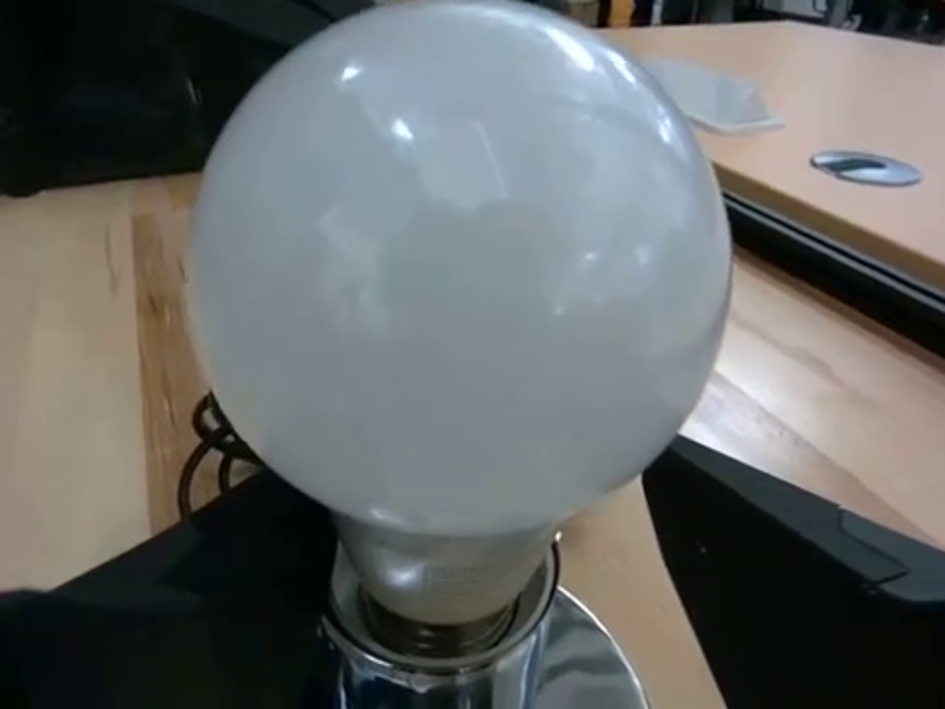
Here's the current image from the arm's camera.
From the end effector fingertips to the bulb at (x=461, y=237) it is 0.060 metres.
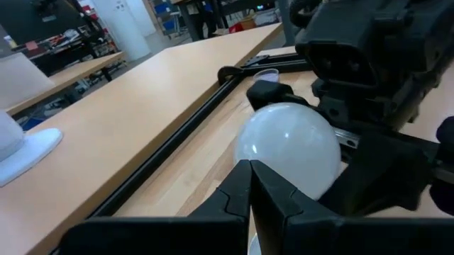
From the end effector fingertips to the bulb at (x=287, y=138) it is 0.030 metres.
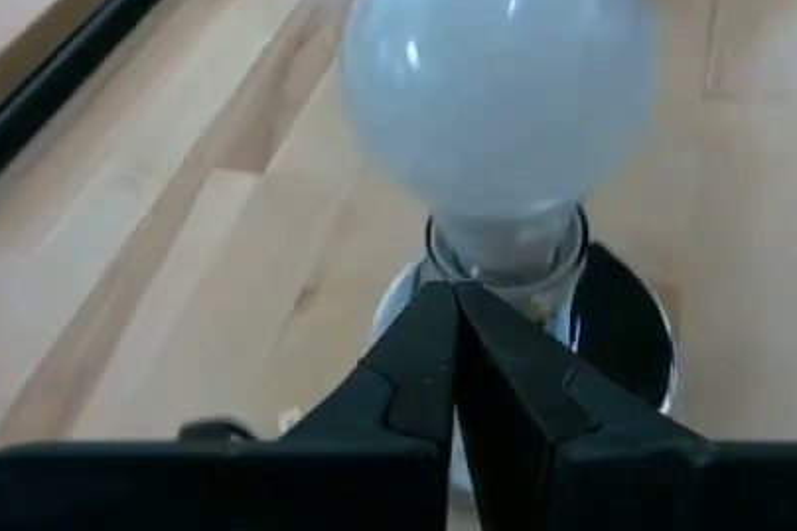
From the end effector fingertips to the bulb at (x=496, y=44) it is 0.045 metres.
